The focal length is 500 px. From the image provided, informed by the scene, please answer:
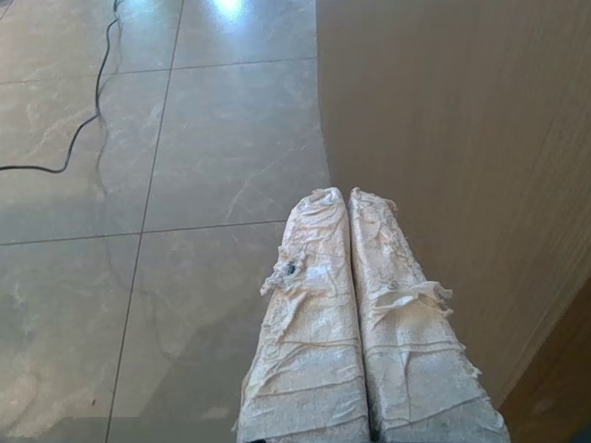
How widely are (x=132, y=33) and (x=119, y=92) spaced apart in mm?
317

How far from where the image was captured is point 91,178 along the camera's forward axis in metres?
1.13

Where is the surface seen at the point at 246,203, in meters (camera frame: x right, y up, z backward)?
(-0.103, 0.038, -1.057)

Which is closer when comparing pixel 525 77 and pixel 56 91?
pixel 525 77

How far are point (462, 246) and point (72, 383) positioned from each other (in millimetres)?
739

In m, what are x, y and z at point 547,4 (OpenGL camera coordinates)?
(0.089, 0.077, -0.176)

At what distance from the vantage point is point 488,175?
0.781ft

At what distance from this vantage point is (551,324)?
19.3 cm

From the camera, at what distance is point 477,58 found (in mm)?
243

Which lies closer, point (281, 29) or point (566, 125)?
point (566, 125)

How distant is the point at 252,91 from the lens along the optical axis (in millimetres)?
1325

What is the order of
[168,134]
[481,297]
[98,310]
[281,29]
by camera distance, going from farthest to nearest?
[281,29], [168,134], [98,310], [481,297]

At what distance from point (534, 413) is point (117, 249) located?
87.8cm

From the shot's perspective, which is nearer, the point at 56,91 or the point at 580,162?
the point at 580,162

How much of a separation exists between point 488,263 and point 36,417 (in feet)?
2.55

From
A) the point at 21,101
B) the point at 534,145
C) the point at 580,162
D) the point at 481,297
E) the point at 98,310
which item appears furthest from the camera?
the point at 21,101

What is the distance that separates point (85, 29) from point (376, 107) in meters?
1.41

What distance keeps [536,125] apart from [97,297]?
875 millimetres

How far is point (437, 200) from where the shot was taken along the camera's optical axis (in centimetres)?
32.2

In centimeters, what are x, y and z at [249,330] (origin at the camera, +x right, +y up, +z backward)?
(-8.1, -18.7, -85.8)

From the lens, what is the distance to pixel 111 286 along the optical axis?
0.93 meters

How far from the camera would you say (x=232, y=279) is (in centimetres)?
92.9

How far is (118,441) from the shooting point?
2.432 ft
